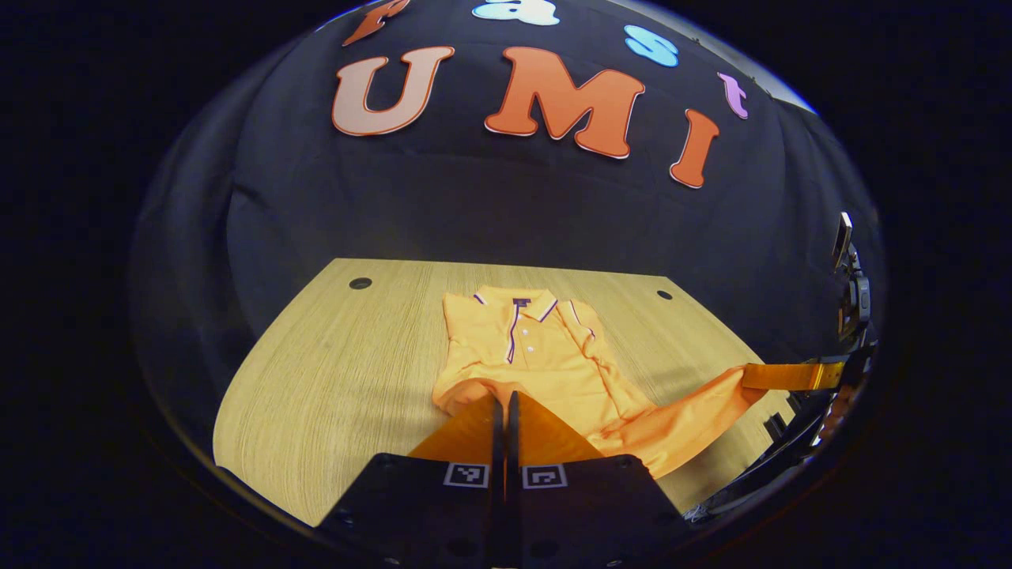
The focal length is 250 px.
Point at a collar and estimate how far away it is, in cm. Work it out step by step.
Position in the image: (490, 295)
Opposite edges: (486, 286), (552, 308)
Size in the image = sqrt((552 - 486)^2 + (308 - 286)^2) = 70 px
Physical size ≈ 15.3 cm
Depth = focal length * physical size / size in the image = 250 * 15.3 / 70 = 54.6 cm
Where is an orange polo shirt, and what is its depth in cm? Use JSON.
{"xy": [528, 346], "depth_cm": 40.8}
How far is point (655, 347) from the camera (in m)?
0.440
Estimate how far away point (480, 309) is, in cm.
47.9
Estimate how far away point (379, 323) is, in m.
0.420
